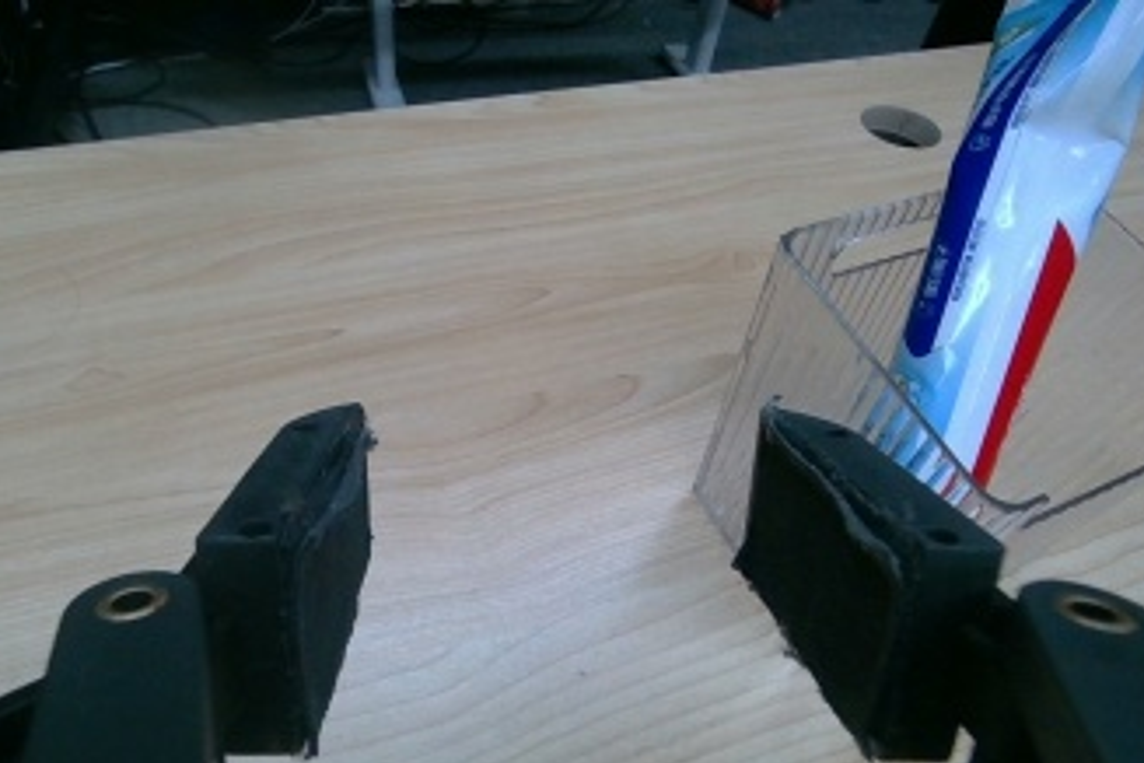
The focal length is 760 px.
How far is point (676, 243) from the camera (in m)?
0.387
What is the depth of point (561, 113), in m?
0.457
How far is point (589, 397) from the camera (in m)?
0.320
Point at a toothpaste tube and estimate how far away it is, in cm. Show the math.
Pixel: (1044, 141)
Edges: (944, 199), (1084, 245)
Apparent span = sqrt((1084 - 944)^2 + (245 - 199)^2) = 147 px
Actual span: about 4.1 cm
Distance = focal length * actual span / apparent span = 760 * 4.1 / 147 = 21.2 cm
